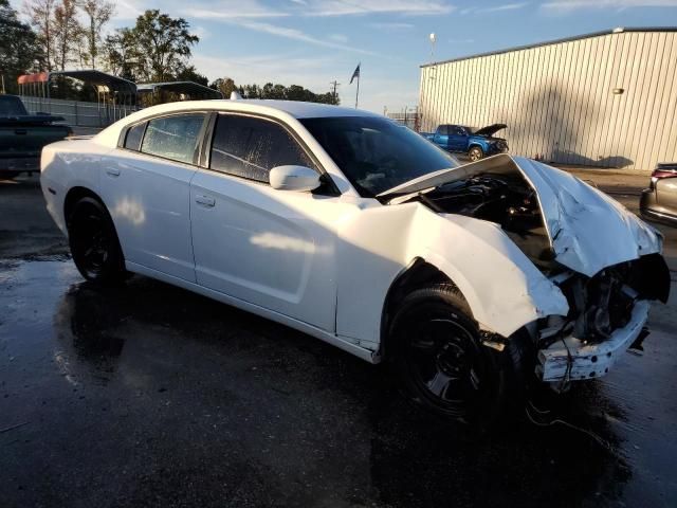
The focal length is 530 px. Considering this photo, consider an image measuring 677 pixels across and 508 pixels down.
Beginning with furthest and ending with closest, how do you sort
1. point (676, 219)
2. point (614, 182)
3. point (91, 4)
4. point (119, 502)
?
point (91, 4)
point (614, 182)
point (676, 219)
point (119, 502)

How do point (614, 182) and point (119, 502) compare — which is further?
point (614, 182)

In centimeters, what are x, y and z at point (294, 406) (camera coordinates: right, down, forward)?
(-24, 85, 297)

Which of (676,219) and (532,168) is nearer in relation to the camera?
(532,168)

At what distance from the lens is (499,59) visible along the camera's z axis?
28.6 metres

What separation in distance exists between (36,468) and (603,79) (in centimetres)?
2788

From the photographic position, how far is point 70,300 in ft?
14.9

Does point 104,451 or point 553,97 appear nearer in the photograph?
point 104,451

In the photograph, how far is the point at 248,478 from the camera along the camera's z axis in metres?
2.37

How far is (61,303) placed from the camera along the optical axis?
4.47 meters

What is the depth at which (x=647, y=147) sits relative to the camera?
79.9 ft

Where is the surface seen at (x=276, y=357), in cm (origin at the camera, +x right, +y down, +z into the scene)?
(-41, 69, 357)

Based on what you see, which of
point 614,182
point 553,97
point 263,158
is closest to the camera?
point 263,158

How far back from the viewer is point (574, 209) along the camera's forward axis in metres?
2.86

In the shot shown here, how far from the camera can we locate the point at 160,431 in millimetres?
2705

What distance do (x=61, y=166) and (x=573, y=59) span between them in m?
26.4

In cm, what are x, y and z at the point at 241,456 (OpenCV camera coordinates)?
(-46, 96, 253)

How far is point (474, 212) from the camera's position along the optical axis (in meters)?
3.06

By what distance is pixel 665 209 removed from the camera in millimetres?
6609

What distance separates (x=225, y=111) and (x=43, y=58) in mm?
50636

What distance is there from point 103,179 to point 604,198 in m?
3.77

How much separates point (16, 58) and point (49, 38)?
14.0ft

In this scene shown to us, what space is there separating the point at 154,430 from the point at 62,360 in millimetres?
1143
